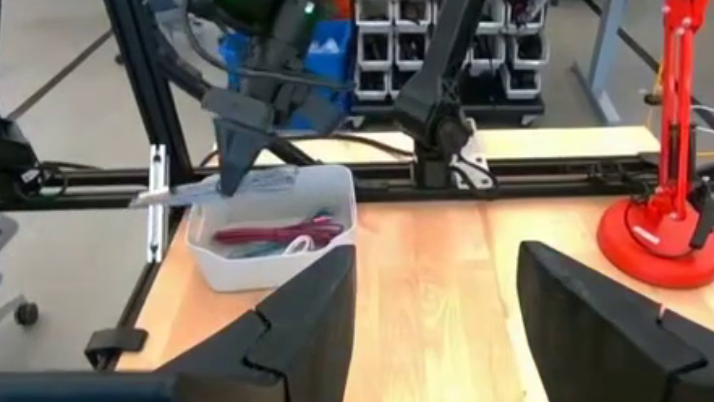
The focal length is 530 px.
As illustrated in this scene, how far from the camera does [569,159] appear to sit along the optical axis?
2.559 feet

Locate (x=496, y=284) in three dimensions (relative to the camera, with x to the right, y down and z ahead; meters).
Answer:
(0.168, 0.100, 0.626)

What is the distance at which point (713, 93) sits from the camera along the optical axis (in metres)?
2.635

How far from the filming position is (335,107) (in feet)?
1.634

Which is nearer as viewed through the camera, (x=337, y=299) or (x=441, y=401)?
(x=337, y=299)

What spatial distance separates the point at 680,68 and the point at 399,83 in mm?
1810

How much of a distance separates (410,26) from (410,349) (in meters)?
1.891

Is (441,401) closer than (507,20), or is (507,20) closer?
(441,401)

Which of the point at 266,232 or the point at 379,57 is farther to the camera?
the point at 379,57

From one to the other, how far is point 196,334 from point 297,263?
134 mm

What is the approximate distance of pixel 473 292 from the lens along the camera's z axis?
620 mm

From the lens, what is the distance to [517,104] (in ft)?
7.852

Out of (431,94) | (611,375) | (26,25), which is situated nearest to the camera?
(611,375)

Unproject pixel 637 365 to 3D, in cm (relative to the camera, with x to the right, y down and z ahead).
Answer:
(3.4, 2.0, 6.3)

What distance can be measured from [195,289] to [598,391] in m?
0.623

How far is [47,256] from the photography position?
1.954 metres

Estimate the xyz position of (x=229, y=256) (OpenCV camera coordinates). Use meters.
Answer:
(-0.159, 0.069, 0.667)

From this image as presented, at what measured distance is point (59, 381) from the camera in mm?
37

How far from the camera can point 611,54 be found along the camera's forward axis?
8.273 feet

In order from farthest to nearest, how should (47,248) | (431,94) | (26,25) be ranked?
(26,25), (47,248), (431,94)

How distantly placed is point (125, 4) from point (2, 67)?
3355 millimetres

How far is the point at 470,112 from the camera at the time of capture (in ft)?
7.862

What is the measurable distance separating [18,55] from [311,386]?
4.076 metres
